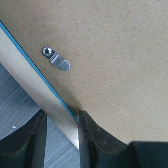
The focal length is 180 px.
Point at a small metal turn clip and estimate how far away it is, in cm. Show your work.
Pixel: (57, 59)
Opposite edges: (43, 48), (67, 69)
Span in the image = √((67 − 43)² + (69 − 48)²) = 32 px
Real span ≈ 2.4 cm
Depth = focal length × real span / span in the image = 180 × 2.4 / 32 = 13.5 cm
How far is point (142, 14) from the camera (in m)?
0.126
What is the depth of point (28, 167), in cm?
6.8
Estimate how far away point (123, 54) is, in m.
0.138
